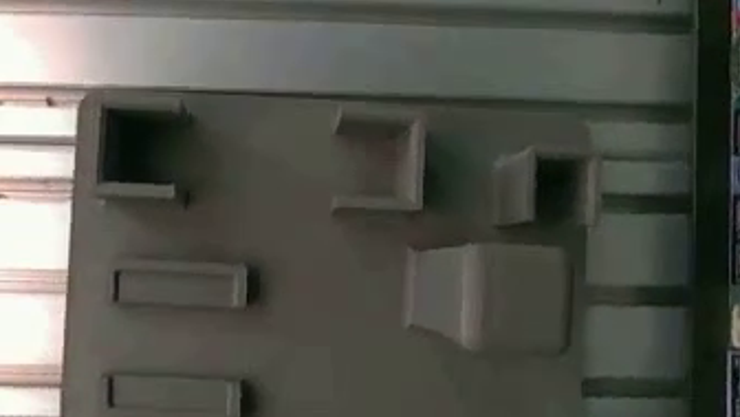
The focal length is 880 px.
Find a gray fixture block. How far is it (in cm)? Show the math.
Location: (487, 294)
Edge pixels: (486, 352), (489, 244)
Apparent size = sqrt((489 - 486)^2 + (352 - 244)^2) = 108 px
Real size ≈ 2.8 cm
Distance = focal length * real size / apparent size = 880 * 2.8 / 108 = 22.8 cm
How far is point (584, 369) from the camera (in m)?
0.373
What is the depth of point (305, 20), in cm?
37.7
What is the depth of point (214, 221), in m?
0.365
